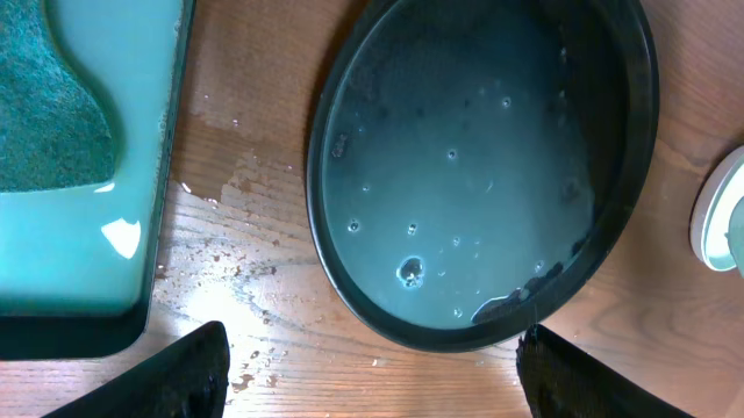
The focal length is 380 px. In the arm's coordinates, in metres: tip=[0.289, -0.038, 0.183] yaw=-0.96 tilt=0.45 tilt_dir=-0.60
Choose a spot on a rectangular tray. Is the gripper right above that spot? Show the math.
Rectangular tray: at (70, 256)
Spot straight below the gripper: (262, 181)
Gap right in the picture ~ -0.118 m
Gap up in the picture ~ -0.036 m
Picture right, in the arm's axes = (cos(yaw), sin(yaw)) = (cos(-0.96), sin(-0.96)) = (0.574, -0.819)
Picture up, in the arm's axes = (-sin(yaw), cos(yaw)) = (0.819, 0.574)
Move = gap right * picture right + gap up * picture up = -0.118 * (0.574, -0.819) + (-0.036) * (0.819, 0.574) = (-0.097, 0.076) m
New position = tip + move = (0.289, -0.038) + (-0.097, 0.076) = (0.192, 0.038) m
Distance to move = sqrt((-0.097)**2 + 0.076**2) = 0.123 m
Lined up (within 0.02 m)? 0.123 >= 0.02, so no
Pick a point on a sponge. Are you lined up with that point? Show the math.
Sponge: at (47, 105)
Spot straight below the gripper: (262, 181)
Gap right in the picture ~ -0.106 m
Gap up in the picture ~ 0.053 m
Picture right, in the arm's axes = (cos(yaw), sin(yaw)) = (cos(-0.96), sin(-0.96)) = (0.574, -0.819)
Picture up, in the arm's axes = (-sin(yaw), cos(yaw)) = (0.819, 0.574)
Move = gap right * picture right + gap up * picture up = -0.106 * (0.574, -0.819) + 0.053 * (0.819, 0.574) = (-0.017, 0.117) m
New position = tip + move = (0.289, -0.038) + (-0.017, 0.117) = (0.272, 0.079) m
Distance to move = sqrt((-0.017)**2 + 0.117**2) = 0.118 m
Lined up (within 0.02 m)? 0.118 >= 0.02, so no
